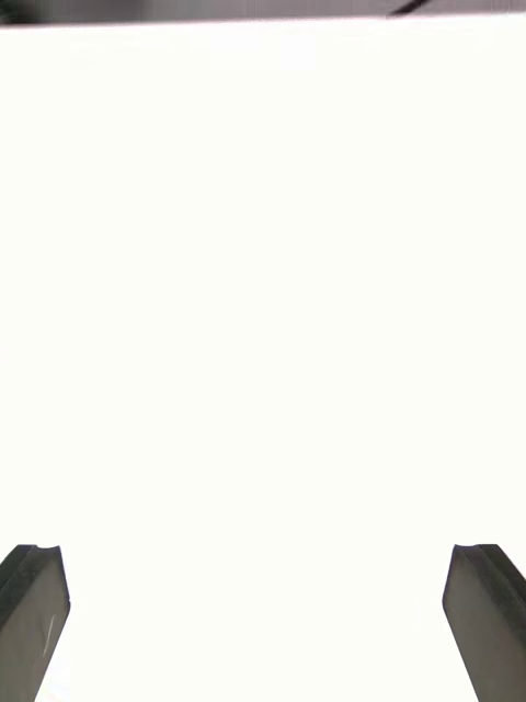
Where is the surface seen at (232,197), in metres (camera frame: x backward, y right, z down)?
(-0.370, -0.024, -0.132)

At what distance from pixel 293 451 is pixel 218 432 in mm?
68

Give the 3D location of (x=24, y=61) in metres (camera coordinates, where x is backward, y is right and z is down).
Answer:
(-0.323, -0.179, -0.220)

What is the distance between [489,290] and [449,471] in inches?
7.80

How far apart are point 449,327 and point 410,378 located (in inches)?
2.91

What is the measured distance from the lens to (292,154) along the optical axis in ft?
1.29

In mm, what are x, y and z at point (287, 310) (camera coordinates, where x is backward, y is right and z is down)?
(-378, 24, -35)

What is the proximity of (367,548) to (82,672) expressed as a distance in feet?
0.79

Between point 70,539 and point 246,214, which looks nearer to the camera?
point 70,539

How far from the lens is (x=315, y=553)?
0.37 meters

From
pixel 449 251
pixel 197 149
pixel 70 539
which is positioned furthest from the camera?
pixel 449 251

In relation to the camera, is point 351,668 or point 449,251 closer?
point 351,668

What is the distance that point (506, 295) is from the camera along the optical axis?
18.50 inches

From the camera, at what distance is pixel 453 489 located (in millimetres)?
421

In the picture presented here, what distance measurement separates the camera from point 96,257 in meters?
0.33

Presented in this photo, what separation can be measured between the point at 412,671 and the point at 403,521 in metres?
0.13

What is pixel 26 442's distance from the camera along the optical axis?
30.0 cm

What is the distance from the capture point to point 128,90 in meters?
0.35

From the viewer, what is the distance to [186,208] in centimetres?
35.5

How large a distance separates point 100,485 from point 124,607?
91mm

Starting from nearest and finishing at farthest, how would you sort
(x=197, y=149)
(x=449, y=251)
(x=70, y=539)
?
(x=70, y=539) → (x=197, y=149) → (x=449, y=251)

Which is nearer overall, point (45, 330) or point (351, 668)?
point (45, 330)

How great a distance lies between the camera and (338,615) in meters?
0.37
